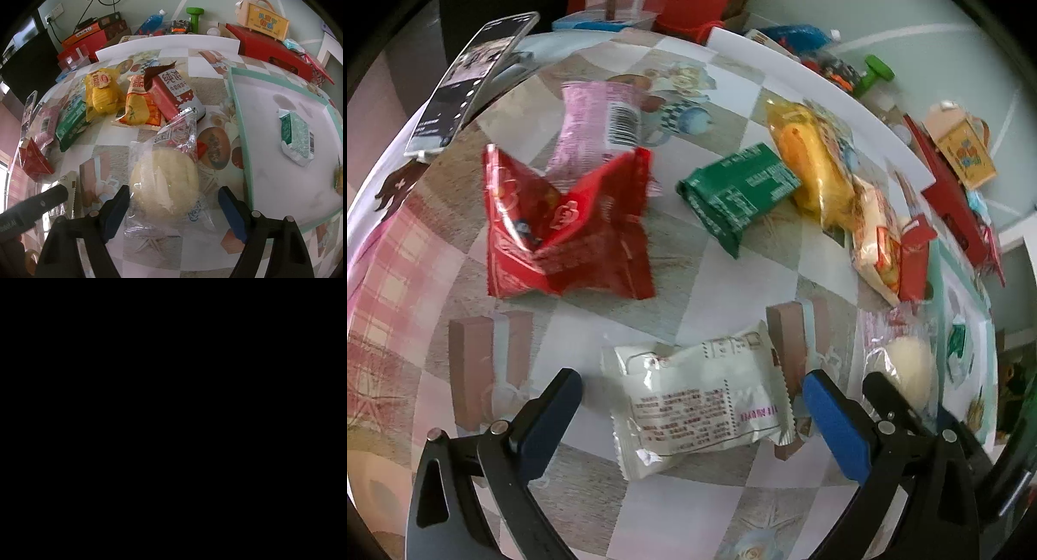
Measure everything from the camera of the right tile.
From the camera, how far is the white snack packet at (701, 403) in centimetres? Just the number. 10.6
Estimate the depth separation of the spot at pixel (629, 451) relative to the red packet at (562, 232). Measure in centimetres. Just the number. 2.8
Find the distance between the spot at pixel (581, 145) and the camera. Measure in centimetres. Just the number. 10.6
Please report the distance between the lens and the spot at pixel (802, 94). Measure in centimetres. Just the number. 22.1
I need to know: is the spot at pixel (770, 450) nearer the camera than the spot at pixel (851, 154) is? Yes
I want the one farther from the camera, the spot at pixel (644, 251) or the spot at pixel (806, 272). spot at pixel (806, 272)
